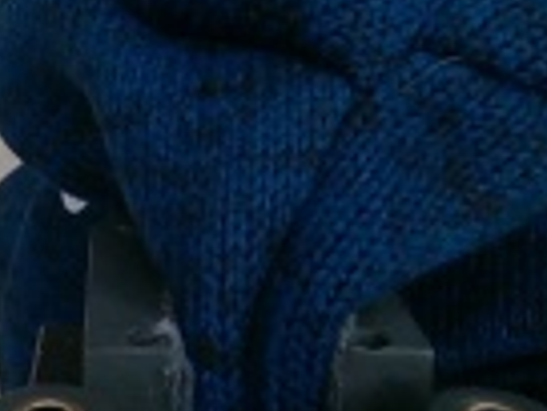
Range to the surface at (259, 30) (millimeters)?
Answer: Roughly 83 mm.
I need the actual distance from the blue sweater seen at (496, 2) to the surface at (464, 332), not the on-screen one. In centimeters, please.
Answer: Roughly 4.5 cm.
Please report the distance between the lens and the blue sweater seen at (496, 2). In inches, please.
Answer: Roughly 3.3 in.
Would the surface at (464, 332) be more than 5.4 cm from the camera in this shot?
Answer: Yes.
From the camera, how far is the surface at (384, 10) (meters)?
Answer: Roughly 0.081 m.
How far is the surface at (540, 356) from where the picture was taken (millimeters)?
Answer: Roughly 110 mm.
